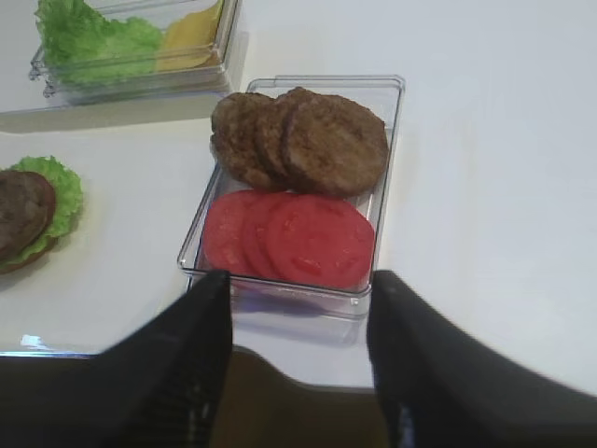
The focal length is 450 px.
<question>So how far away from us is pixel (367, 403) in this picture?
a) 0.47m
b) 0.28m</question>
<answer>b) 0.28m</answer>
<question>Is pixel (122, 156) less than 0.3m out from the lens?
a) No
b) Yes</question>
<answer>a) No</answer>
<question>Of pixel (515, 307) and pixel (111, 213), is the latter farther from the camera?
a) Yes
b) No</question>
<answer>a) Yes</answer>
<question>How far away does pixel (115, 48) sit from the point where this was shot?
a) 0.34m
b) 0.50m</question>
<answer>b) 0.50m</answer>
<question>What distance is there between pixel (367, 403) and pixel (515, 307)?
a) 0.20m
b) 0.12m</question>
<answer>b) 0.12m</answer>
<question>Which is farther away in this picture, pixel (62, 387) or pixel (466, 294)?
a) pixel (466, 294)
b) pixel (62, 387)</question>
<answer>a) pixel (466, 294)</answer>
